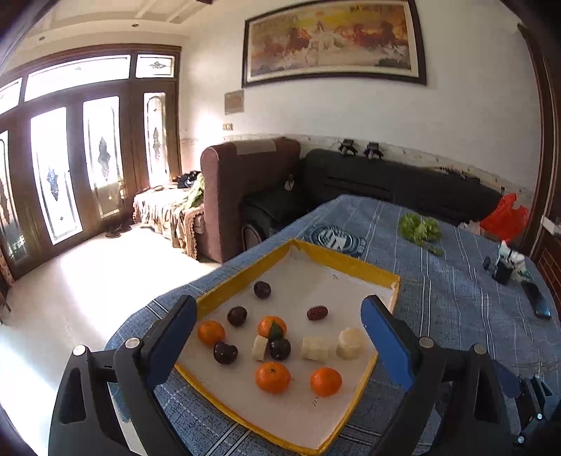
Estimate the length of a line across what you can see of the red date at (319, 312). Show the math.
Physical span ≈ 3.2 cm
Opposite edges: (306, 316), (328, 310)
Span in pixels = √((328 - 306)² + (316 - 310)²) = 23 px
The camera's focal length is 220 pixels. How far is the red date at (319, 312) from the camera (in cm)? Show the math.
Depth = focal length × physical span / span in pixels = 220 × 3.2 / 23 = 30.6 cm
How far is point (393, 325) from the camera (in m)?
0.077
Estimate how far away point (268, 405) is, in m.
0.177
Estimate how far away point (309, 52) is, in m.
1.439
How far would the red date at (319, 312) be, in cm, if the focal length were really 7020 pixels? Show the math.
Depth = focal length × physical span / span in pixels = 7020 × 3.2 / 23 = 976.7 cm
